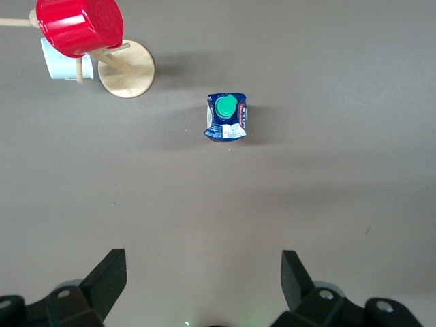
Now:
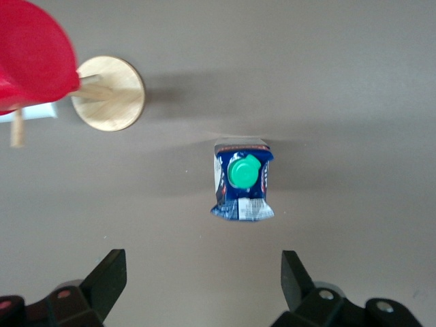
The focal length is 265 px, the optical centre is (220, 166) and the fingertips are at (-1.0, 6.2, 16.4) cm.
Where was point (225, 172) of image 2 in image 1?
[213, 106]
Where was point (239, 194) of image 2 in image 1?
[223, 121]
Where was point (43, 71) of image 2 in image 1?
[108, 26]
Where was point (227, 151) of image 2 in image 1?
[215, 94]
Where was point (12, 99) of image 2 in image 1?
[92, 41]
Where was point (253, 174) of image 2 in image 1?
[232, 107]
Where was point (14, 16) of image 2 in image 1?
out of view
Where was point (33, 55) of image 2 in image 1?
[103, 17]
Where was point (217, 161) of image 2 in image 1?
[208, 100]
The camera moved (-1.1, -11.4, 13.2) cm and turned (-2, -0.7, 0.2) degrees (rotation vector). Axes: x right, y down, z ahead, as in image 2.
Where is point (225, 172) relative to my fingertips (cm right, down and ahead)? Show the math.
In image 1: (213, 106)
Lens distortion: small
Without the rotation = (213, 106) rotated by (2, 0.7, -0.2) degrees = (216, 96)
Disparity in y = 96 - 172 = -76 px
Pixels from centre = 96 - 166 = -70 px
Depth = (focal length · move down - pixels from centre · move ahead) / disparity = (265 · (-11.4) - (-70) · 13.2) / (-76) = (-3021 - (-924)) / (-76) = -2097 / (-76) = 27.6 cm
Right of the camera = (x - centre x) · depth / focal length = (225 - 220) · 27.6 / 265 = 0.5 cm
Down from the camera = (y - centre y) · depth / focal length = (172 - 166) · 27.6 / 265 = 0.6 cm
Offset = (right, down, depth) - fingertips = (0.5, 0.6, 27.6) - (-1.0, 6.2, 16.4) = (1.5, -5.6, 11.2) cm
Would closing now pinch that exact spot? no
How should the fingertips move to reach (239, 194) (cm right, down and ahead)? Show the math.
In image 1: (223, 121)
Lens distortion: small
Without the rotation = (223, 121) rotated by (2, 0.7, -0.2) degrees = (226, 111)
Disparity in y = 111 - 194 = -83 px
Pixels from centre = 111 - 166 = -55 px
Depth = (focal length · move down - pixels from centre · move ahead) / disparity = (265 · (-11.4) - (-55) · 13.2) / (-83) = (-3021 - (-726)) / (-83) = -2295 / (-83) = 27.7 cm
Right of the camera = (x - centre x) · depth / focal length = (239 - 220) · 27.7 / 265 = 2.0 cm
Down from the camera = (y - centre y) · depth / focal length = (194 - 166) · 27.7 / 265 = 2.9 cm
Offset = (right, down, depth) - fingertips = (2.0, 2.9, 27.7) - (-1.0, 6.2, 16.4) = (3.0, -3.3, 11.3) cm
Would closing now pinch that exact spot? no
